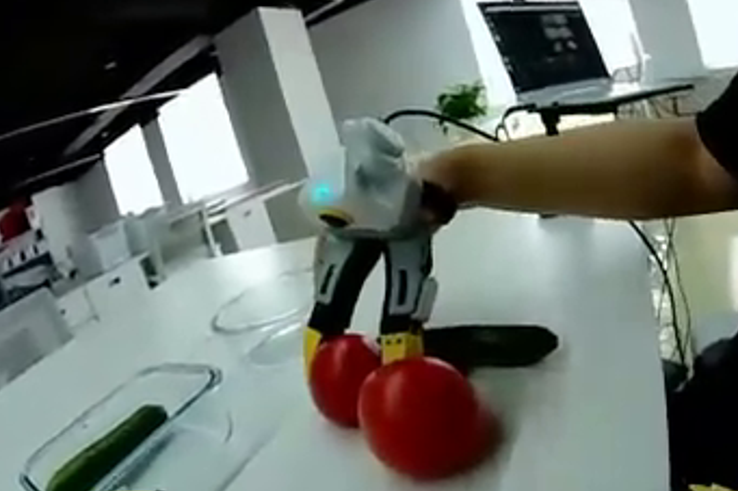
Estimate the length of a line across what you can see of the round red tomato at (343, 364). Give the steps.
Physical size: about 6.5 cm
Edge pixels: (325, 416), (354, 335)
Apparent size = sqrt((354 - 325)^2 + (416 - 335)^2) = 86 px
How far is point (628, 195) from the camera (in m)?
0.361
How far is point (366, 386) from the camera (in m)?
0.263
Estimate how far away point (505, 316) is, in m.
0.430
